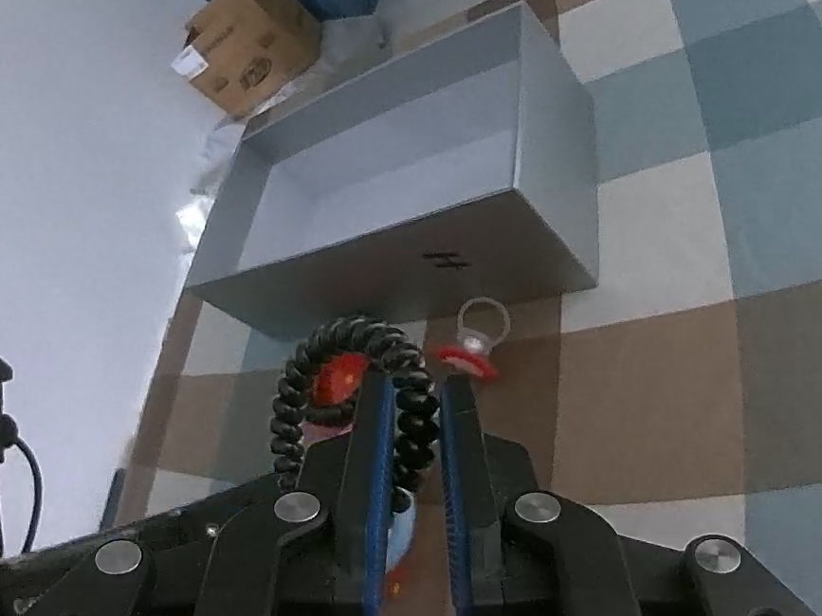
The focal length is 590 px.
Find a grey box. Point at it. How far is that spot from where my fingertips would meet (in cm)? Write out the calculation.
Where the fingertips would meet: at (423, 401), depth ~ 12.9 cm
Grey box: at (430, 182), depth ~ 29.1 cm
Forward = object depth - fingertip depth = 29.1 - 12.9 = 16.2 cm
Right of the fingertips ~ 0.5 cm
Down from the fingertips ~ -6.5 cm
Distance = sqrt(forward**2 + right**2 + down**2) = sqrt(16.2**2 + 0.5**2 + (-6.5)**2) = 17.5 cm
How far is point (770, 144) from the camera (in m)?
0.184
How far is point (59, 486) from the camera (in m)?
0.860
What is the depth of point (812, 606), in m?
0.105
